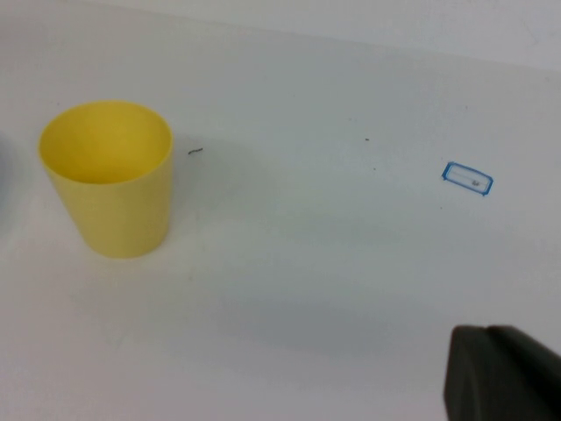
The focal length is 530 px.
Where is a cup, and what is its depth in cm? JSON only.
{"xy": [106, 149], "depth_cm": 35.6}
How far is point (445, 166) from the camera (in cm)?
46.6
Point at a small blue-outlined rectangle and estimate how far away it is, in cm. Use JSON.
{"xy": [458, 174], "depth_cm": 45.9}
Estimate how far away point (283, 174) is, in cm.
44.2
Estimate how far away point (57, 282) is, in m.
0.352
